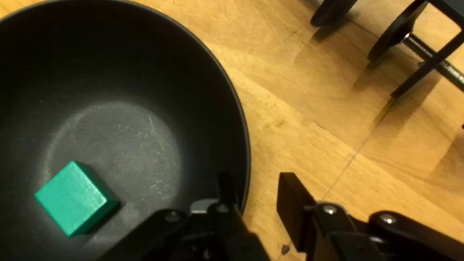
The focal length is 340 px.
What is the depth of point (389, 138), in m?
0.223
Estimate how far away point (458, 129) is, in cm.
22.0
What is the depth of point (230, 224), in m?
0.116
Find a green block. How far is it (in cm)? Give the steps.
Pixel: (76, 198)
Edge pixels: (56, 174), (97, 222)
Span in pixels = sqrt((97 - 56)^2 + (222 - 174)^2) = 63 px
Physical span ≈ 3.9 cm
Depth = focal length * physical span / span in pixels = 340 * 3.9 / 63 = 21.0 cm
